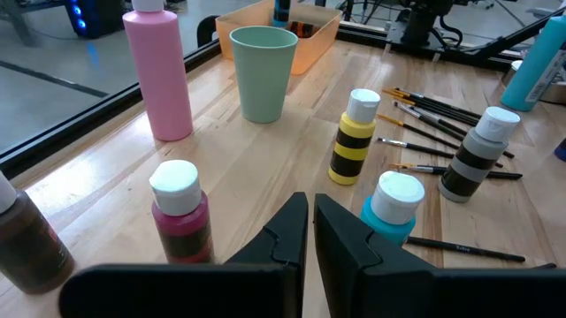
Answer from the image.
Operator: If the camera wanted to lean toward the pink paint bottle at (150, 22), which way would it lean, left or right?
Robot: left
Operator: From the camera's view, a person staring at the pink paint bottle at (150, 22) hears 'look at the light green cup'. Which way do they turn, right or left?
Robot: right
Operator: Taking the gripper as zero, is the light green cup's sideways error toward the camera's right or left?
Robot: left
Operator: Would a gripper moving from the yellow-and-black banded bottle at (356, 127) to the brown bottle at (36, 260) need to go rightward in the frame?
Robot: no
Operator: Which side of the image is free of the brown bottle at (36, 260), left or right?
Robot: right
